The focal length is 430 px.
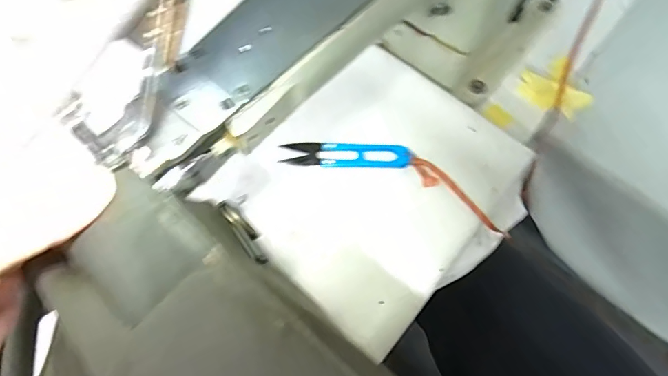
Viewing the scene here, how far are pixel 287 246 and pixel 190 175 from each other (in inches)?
4.90

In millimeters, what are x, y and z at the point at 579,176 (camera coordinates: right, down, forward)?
(343, -16, 596)

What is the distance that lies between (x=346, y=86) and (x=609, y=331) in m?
0.360

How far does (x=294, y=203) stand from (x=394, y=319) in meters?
0.112

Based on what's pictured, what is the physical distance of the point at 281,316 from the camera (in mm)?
167

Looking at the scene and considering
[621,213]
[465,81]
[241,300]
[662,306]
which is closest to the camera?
[241,300]

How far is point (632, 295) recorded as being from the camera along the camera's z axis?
720 millimetres

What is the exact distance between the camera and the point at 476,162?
0.342 m

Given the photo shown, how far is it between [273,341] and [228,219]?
79 mm

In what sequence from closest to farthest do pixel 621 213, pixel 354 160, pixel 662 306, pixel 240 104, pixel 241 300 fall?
pixel 241 300, pixel 240 104, pixel 354 160, pixel 621 213, pixel 662 306

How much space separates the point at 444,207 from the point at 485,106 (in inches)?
4.89

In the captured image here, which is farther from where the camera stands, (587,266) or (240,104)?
(587,266)

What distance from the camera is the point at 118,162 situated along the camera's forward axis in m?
0.181

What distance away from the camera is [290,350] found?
0.531ft

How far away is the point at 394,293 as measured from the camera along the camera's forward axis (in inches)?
11.94

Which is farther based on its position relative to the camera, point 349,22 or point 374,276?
point 374,276

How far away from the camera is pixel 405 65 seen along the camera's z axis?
14.63 inches

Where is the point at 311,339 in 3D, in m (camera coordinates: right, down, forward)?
(-0.009, 0.058, 0.164)

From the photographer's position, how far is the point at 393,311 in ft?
0.981

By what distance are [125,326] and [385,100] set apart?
26.6 cm

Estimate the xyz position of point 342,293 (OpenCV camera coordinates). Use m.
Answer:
(0.006, 0.075, 0.303)

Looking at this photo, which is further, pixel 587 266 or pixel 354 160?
pixel 587 266

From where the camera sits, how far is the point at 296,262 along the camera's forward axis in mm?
309
